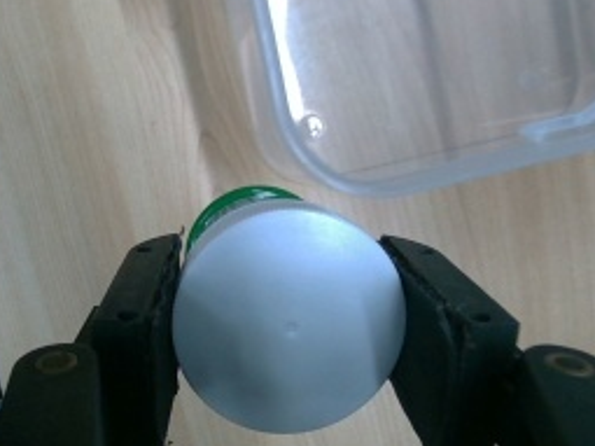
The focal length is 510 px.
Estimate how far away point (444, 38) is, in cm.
25.9
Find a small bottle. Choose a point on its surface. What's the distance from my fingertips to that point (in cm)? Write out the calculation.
Where the fingertips would meet: pixel (274, 272), depth ≈ 11.2 cm
Small bottle: pixel (288, 304), depth ≈ 8.2 cm
Ahead = object depth - fingertip depth = 8.2 - 11.2 = -3.0 cm
Right of the fingertips ≈ 0.0 cm
Down from the fingertips ≈ 0.4 cm
Straight-line distance = sqrt(ahead^2 + right^2 + down^2) = sqrt((-3.0)^2 + 0.0^2 + 0.4^2) = 3.0 cm
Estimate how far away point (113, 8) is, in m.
0.246
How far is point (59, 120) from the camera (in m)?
0.249
